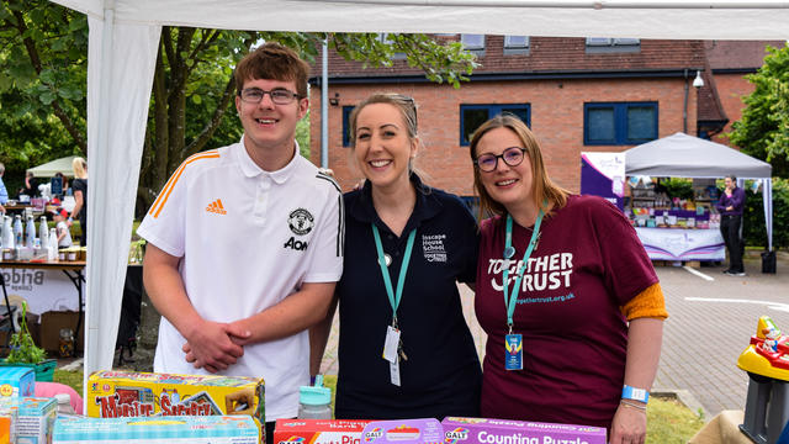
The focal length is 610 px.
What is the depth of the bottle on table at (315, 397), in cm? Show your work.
Edge pixels: (318, 374), (318, 419)
Physical size ≈ 10.2 cm
Size in the image = 419 − 374 = 45 px
Distance = focal length × physical size ÷ size in the image = 610 × 10.2 ÷ 45 = 138.3 cm
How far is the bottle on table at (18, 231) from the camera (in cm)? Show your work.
Edge pixels: (17, 214), (17, 248)
Physical size ≈ 34.7 cm
Size in the image = 248 − 214 = 34 px
Distance = focal length × physical size ÷ size in the image = 610 × 34.7 ÷ 34 = 622.6 cm
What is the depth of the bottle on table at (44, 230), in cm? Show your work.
Edge pixels: (43, 215), (43, 249)
Physical size ≈ 34.1 cm
Size in the image = 249 − 215 = 34 px
Distance = focal length × physical size ÷ size in the image = 610 × 34.1 ÷ 34 = 611.8 cm
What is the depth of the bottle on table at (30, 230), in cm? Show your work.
Edge pixels: (30, 215), (30, 248)
Physical size ≈ 33.3 cm
Size in the image = 248 − 215 = 33 px
Distance = focal length × physical size ÷ size in the image = 610 × 33.3 ÷ 33 = 615.5 cm
